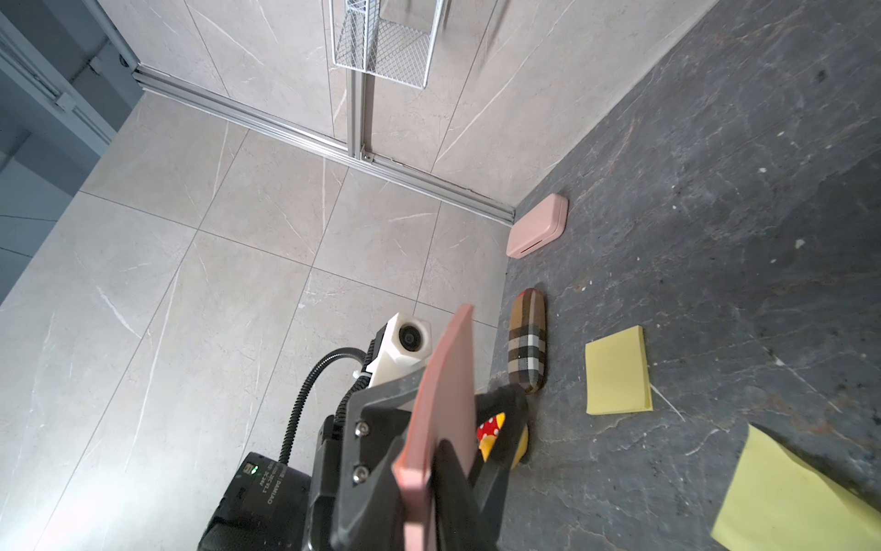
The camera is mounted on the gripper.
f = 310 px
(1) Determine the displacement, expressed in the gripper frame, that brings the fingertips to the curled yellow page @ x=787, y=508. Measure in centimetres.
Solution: right by 21.8 centimetres, then down by 11.1 centimetres, then forward by 4.8 centimetres
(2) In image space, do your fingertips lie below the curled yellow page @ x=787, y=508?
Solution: no
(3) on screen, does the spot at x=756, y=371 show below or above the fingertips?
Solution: above
